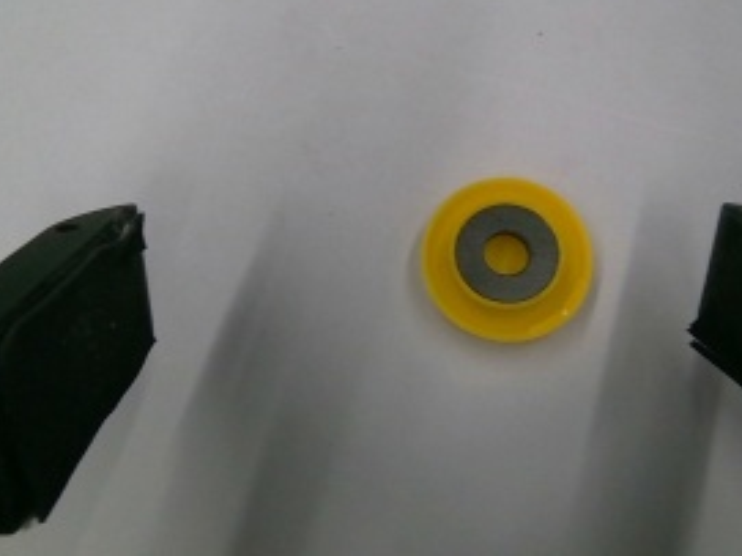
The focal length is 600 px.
The width across the small yellow wheel works out to thirty millimetres.
The distance from the camera to the small yellow wheel is one hundred eight millimetres.
